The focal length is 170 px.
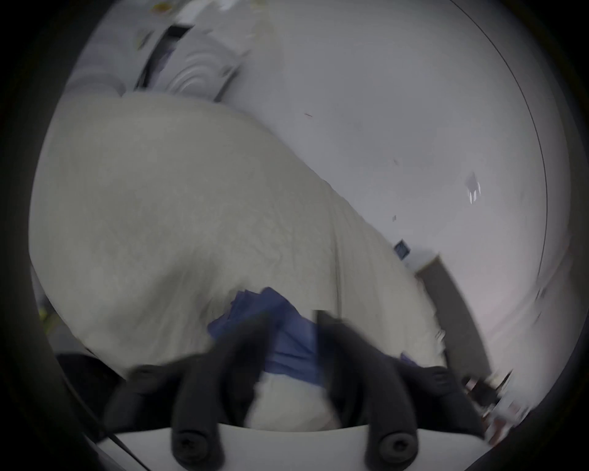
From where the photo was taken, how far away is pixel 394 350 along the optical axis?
1.156ft

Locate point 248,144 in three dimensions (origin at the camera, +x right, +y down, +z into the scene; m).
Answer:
(-0.159, -0.314, 0.530)

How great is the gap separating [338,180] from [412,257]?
3.303 feet

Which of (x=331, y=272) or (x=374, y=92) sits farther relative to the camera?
(x=374, y=92)

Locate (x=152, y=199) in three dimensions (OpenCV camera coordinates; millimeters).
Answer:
(-188, -48, 178)

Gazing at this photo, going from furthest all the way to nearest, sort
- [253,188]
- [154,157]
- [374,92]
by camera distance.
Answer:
1. [374,92]
2. [253,188]
3. [154,157]

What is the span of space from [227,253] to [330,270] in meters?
0.232

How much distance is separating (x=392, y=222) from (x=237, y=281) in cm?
137.9

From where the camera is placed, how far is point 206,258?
0.193 m

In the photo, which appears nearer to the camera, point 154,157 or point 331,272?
point 154,157

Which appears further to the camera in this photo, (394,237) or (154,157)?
(394,237)

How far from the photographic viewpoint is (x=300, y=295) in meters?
0.263

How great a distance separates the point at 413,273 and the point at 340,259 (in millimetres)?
1378

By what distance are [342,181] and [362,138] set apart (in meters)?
0.342

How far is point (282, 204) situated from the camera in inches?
16.12

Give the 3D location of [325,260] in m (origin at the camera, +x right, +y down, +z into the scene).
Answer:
(0.070, 0.055, 0.385)

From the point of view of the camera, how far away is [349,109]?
3.018ft

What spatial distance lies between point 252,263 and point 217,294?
2.99 inches

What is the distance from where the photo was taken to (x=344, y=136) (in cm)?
102.2

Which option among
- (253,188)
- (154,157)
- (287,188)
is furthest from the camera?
(287,188)

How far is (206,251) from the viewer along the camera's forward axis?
198mm

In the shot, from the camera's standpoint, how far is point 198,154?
30.6cm

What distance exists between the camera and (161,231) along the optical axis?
166 millimetres
